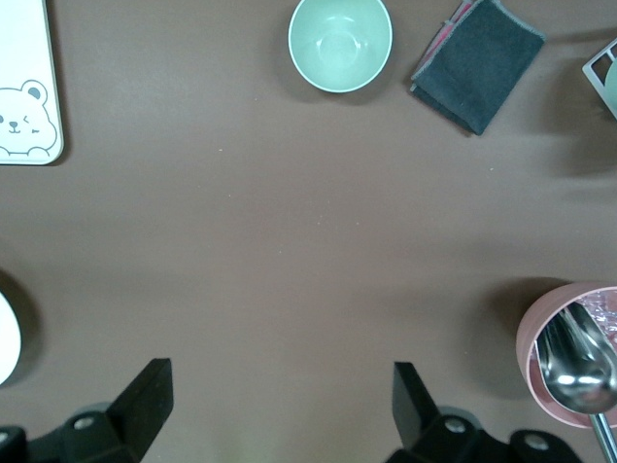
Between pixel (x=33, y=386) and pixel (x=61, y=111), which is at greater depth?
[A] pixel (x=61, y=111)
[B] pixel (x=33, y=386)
B
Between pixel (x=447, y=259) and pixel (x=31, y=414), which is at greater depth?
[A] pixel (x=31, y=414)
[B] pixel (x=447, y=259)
A
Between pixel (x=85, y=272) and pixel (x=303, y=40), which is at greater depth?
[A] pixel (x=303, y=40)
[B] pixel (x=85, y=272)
B
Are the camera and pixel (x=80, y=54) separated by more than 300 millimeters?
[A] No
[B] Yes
B
